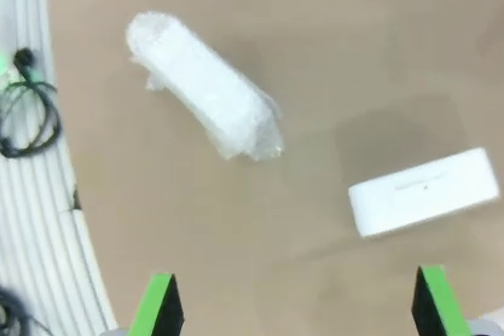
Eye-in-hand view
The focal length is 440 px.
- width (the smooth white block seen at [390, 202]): 47 mm
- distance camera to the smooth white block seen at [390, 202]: 382 mm
